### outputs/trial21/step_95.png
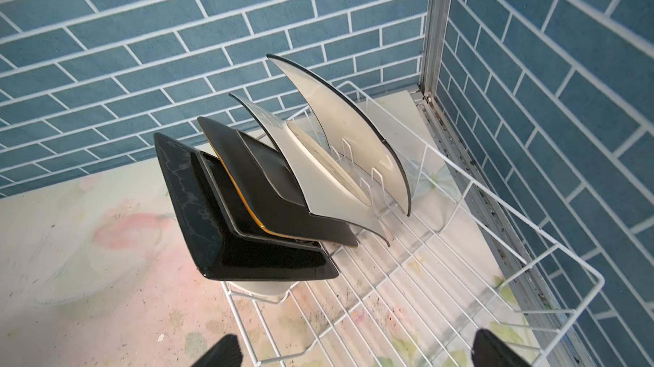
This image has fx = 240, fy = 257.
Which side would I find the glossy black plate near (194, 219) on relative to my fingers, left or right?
Left.

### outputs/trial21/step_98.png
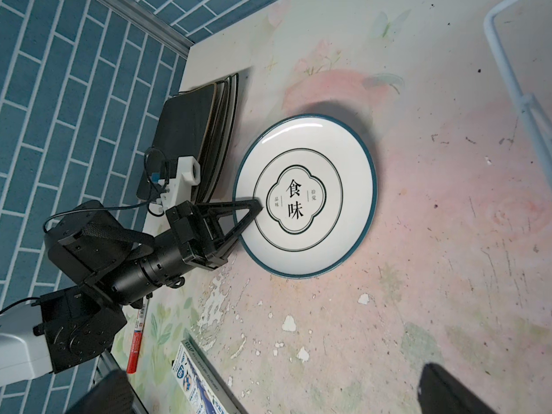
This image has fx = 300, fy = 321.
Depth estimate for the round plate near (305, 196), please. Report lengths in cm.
36.5 cm.

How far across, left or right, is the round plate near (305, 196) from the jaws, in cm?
Right 4.7 cm.

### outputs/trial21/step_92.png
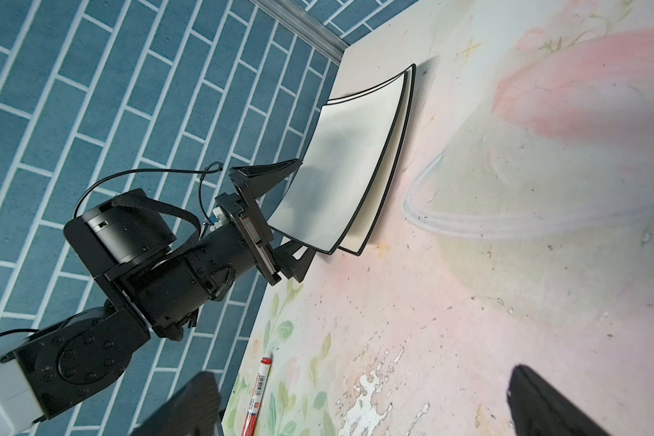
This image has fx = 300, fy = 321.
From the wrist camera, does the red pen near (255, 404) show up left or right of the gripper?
Left.

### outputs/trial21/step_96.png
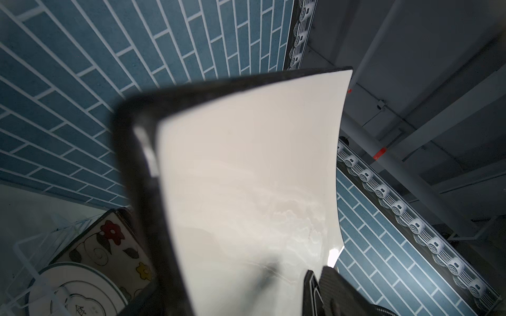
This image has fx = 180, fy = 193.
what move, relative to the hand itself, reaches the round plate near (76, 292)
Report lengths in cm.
Left 25.5 cm, down 18.3 cm, forward 10.5 cm.

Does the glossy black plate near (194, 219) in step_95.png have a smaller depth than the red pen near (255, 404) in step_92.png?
Yes.

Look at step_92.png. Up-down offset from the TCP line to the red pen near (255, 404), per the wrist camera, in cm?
Down 34.8 cm.

